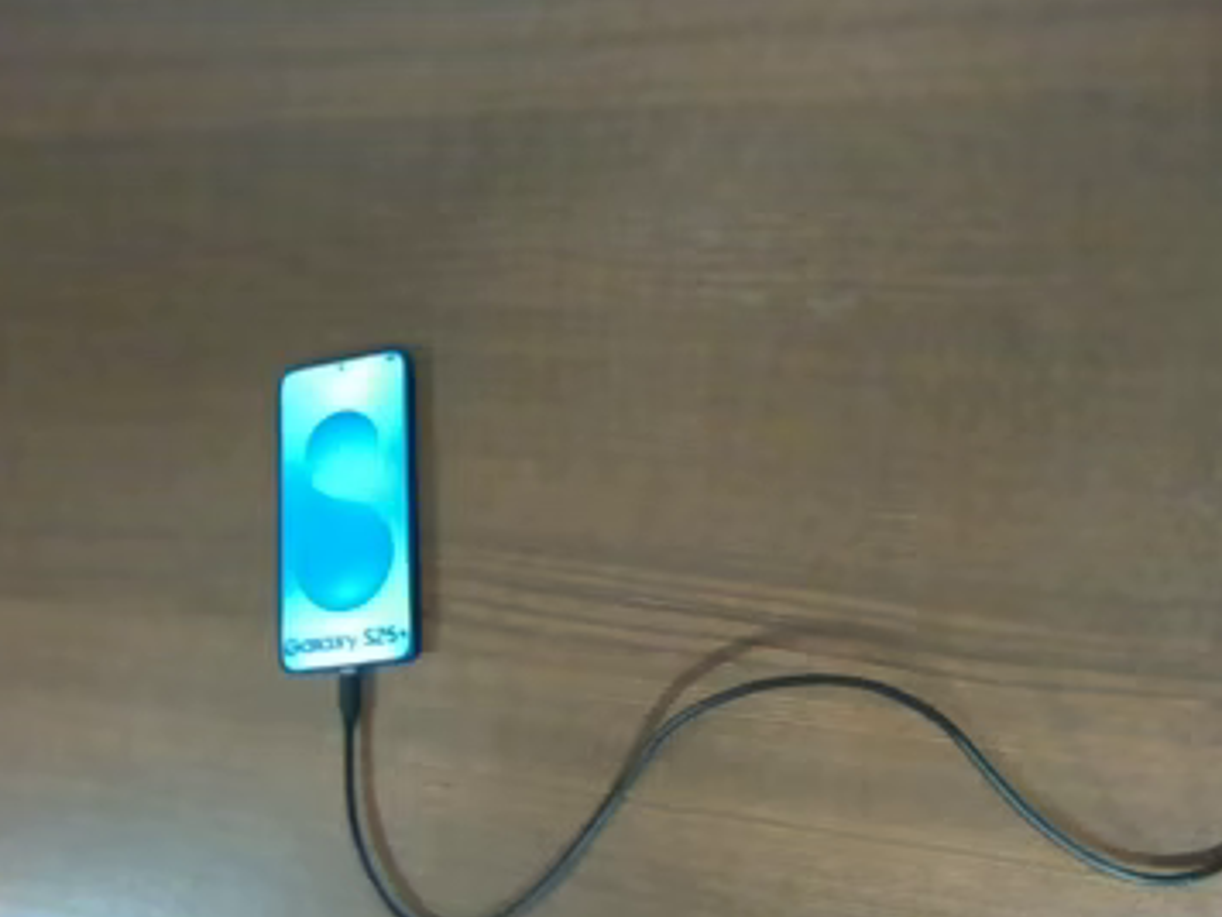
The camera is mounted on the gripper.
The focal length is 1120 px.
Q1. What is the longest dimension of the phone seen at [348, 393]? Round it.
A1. 16 cm

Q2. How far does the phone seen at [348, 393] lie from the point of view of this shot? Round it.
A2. 56 cm

